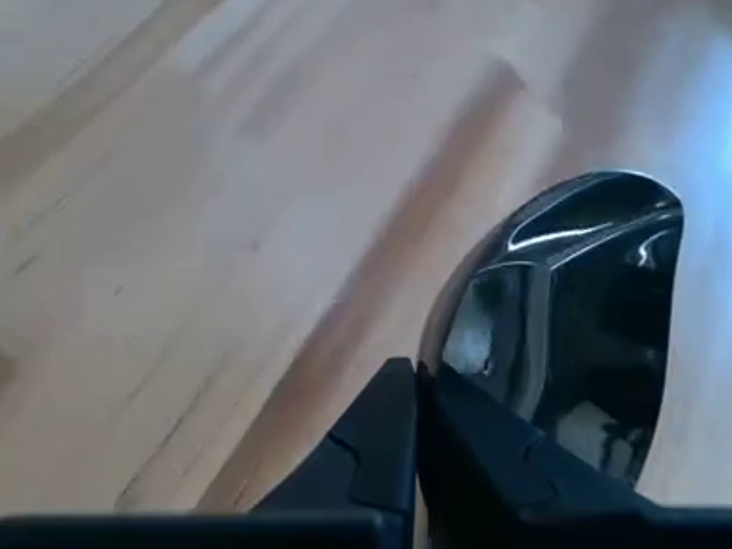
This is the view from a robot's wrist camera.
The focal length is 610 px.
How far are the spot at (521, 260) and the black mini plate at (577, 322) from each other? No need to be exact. ~0.02m.
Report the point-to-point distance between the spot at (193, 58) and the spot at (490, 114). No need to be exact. ~0.12m.
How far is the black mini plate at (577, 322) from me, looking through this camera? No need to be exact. ~0.13m.
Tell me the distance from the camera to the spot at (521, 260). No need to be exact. ~0.12m.
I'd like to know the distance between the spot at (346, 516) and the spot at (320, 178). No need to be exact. ~0.17m.
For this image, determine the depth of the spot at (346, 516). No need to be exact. ~0.03m.
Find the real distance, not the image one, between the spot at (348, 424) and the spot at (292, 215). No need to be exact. ~0.12m.
